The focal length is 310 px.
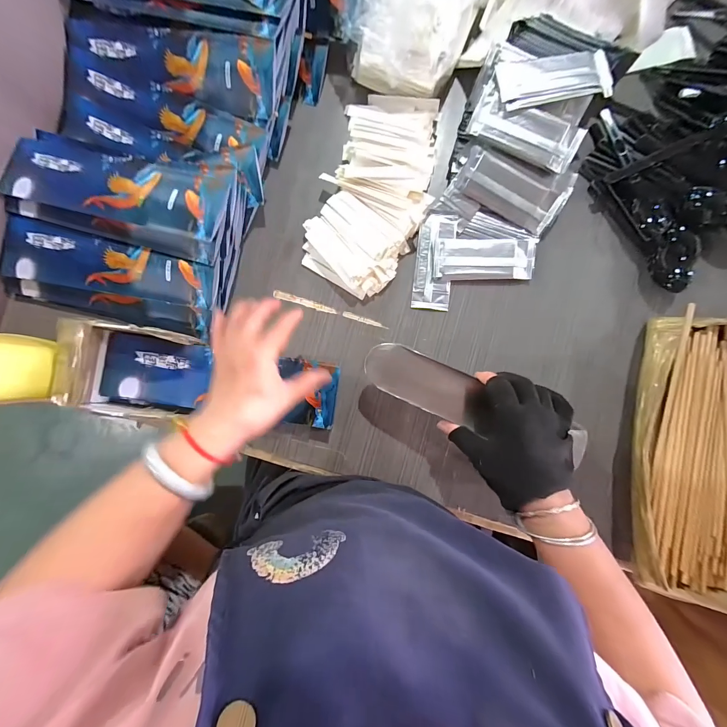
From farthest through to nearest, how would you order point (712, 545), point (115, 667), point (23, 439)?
point (23, 439)
point (712, 545)
point (115, 667)

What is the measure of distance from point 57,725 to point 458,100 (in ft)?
2.075

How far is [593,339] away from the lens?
39.5 cm

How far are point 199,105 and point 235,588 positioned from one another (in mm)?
513

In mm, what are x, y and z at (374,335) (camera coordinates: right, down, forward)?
(14, -35, 402)

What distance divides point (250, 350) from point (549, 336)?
357mm

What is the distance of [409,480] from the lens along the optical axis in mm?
393

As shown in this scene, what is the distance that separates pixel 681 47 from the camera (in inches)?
15.73

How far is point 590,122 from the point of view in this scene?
1.319 feet

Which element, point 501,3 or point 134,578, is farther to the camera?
point 501,3

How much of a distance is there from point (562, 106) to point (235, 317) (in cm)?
43.6

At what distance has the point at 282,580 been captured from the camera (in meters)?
0.186

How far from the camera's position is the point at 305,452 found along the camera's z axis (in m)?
0.402

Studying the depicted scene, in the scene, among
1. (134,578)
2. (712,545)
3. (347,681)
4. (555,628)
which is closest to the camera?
(347,681)

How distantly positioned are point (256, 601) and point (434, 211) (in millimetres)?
425

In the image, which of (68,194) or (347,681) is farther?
(68,194)

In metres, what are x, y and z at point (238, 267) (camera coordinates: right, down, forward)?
(-0.163, -0.124, 0.407)

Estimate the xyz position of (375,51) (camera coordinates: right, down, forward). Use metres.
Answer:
(0.014, -0.360, 0.362)

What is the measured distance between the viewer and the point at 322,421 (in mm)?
377

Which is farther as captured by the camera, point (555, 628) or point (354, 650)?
point (555, 628)

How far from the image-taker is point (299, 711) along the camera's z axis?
0.133 m

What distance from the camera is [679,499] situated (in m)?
0.340

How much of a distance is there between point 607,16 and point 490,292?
354 millimetres
